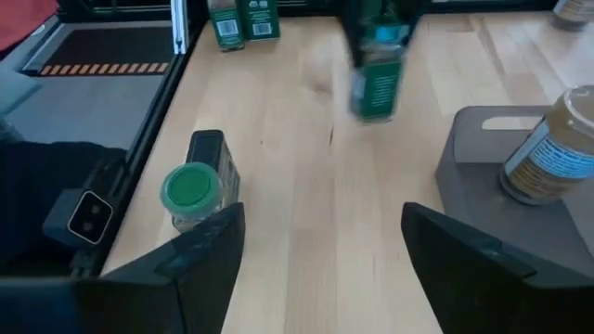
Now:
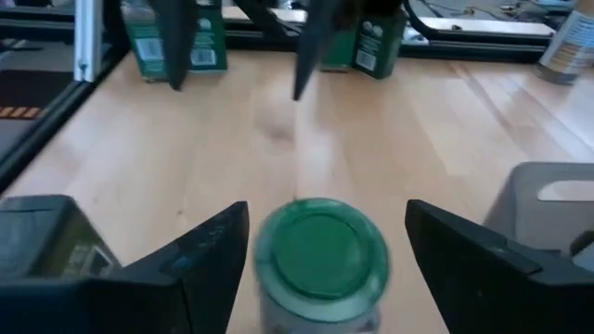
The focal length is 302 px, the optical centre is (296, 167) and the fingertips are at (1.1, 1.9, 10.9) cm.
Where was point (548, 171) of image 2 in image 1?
[488, 111]
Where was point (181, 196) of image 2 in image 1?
[260, 131]
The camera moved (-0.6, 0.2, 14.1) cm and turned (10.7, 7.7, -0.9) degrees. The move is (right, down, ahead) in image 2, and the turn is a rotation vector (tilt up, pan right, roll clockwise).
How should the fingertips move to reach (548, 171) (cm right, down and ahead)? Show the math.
Match in image 1: (488, 111)
Lens distortion: small
Without the rotation = (488, 111) rotated by (-10.7, -7.7, 0.9) degrees = (433, 172)
Shift in x = 433 - 548 = -115 px
Pixels from centre = 433 - 296 = 137 px
Depth = (focal length * move right - pixels from centre * move ahead) / shift = (302 * (-0.6) - 137 * 14.1) / (-115) = (-181.2 - 1931.7) / (-115) = -2112.9 / (-115) = 18.4 cm
Right of the camera: about 15.6 cm
Down from the camera: about 0.3 cm
Offset = (right, down, depth) - fingertips = (15.6, 0.3, 18.4) - (1.1, 1.9, 10.9) = (14.5, -1.6, 7.5) cm
Between the fingers? no
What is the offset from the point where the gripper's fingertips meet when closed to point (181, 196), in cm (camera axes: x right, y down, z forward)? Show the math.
Match in image 1: (260, 131)
Lens distortion: small
Without the rotation = (260, 131) rotated by (-10.7, -7.7, 0.9) degrees = (218, 187)
Shift in x = 218 - 181 = 37 px
Pixels from centre = 218 - 296 = -78 px
Depth = (focal length * move right - pixels from centre * move ahead) / shift = (302 * (-0.6) - (-78) * 14.1) / 37 = (-181.2 - (-1099.8)) / 37 = 918.6 / 37 = 24.8 cm
Right of the camera = (x - centre x) * depth / focal length = (181 - 296) * 24.8 / 302 = -9.4 cm
Down from the camera = (y - centre y) * depth / focal length = (196 - 167) * 24.8 / 302 = 2.4 cm
Offset = (right, down, depth) - fingertips = (-9.4, 2.4, 24.8) - (1.1, 1.9, 10.9) = (-10.5, 0.5, 13.9) cm
Between the fingers? no
